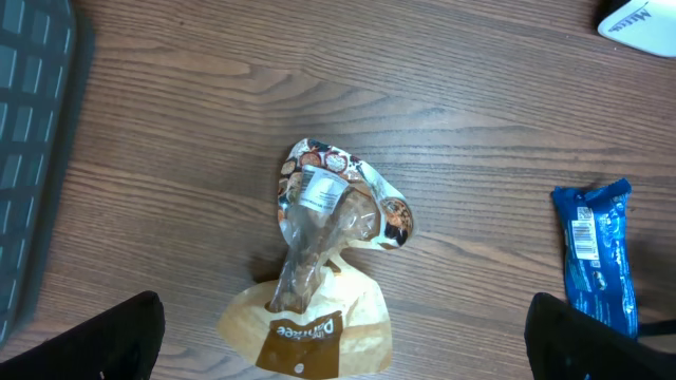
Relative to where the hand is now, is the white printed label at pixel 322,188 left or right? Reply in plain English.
From the hand's current position, the white printed label at pixel 322,188 is to the left.
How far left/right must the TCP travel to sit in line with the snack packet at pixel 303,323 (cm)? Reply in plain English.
Seen from the wrist camera, the snack packet at pixel 303,323 is offset from the fingertips by 3.0 cm left.
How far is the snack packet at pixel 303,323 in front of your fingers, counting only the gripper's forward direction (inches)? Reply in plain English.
Counting only the direction the gripper points, the snack packet at pixel 303,323 is ahead of the jaw tips by 5.5 in.
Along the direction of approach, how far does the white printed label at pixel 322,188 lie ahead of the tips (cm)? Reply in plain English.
The gripper's remaining advance to be level with the white printed label at pixel 322,188 is 19.1 cm.
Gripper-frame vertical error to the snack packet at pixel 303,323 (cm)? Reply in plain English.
The up/down offset of the snack packet at pixel 303,323 from the tool axis, in the tool frame, is 15.5 cm down.
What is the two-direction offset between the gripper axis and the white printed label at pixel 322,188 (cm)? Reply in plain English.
The in-plane displacement from the gripper axis to the white printed label at pixel 322,188 amounts to 1.4 cm left and 5.3 cm down.
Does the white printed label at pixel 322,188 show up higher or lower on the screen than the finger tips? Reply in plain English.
In the image, the white printed label at pixel 322,188 appears higher than the finger tips.
